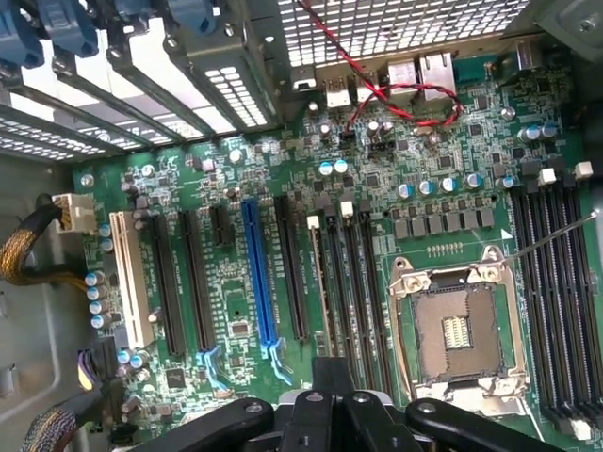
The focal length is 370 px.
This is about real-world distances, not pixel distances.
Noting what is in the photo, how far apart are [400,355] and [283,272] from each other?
0.090 m

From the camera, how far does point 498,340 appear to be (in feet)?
0.744

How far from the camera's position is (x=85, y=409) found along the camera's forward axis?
0.181m

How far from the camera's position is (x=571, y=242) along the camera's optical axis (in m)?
0.223

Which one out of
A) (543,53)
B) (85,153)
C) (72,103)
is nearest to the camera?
(72,103)

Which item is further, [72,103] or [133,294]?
[133,294]

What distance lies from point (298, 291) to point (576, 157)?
0.189 m

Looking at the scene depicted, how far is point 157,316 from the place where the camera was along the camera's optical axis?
235mm

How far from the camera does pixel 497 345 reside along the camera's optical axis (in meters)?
0.228

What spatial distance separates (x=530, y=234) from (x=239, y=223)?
7.05 inches

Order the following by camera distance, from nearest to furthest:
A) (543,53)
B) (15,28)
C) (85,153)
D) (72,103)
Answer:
(15,28), (72,103), (543,53), (85,153)

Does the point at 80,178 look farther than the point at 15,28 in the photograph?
Yes

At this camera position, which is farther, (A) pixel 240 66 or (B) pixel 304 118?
(B) pixel 304 118

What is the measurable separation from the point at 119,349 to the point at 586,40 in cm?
30.7

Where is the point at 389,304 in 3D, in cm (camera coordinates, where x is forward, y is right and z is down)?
(23.2, 5.6, 4.7)

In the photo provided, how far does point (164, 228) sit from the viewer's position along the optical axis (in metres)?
0.237

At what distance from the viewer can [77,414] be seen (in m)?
0.177

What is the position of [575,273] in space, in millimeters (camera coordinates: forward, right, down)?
(224, 167, 26)

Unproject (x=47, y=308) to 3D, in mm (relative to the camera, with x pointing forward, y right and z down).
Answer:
(216, -149, 46)

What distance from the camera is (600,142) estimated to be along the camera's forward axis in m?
0.212

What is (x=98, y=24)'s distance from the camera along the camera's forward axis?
125mm

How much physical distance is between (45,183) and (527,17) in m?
0.284

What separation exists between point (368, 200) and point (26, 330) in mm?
203
